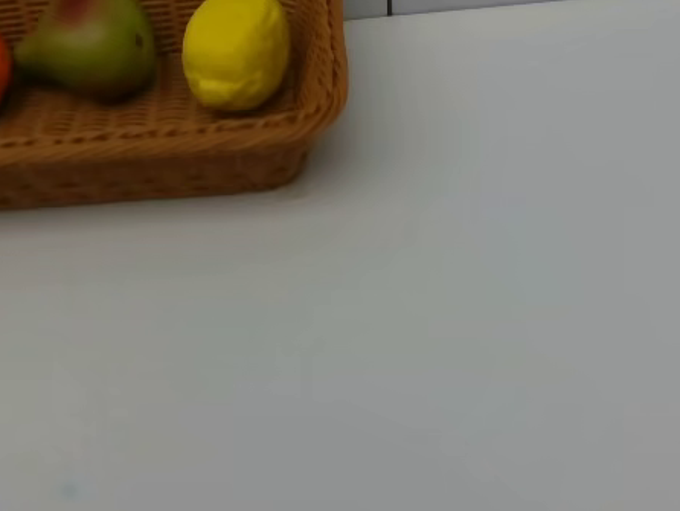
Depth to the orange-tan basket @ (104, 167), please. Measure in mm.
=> 517
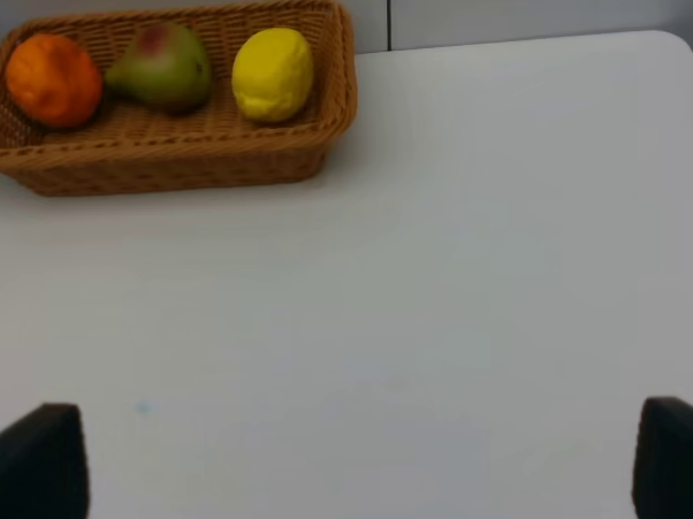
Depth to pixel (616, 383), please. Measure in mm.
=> 415
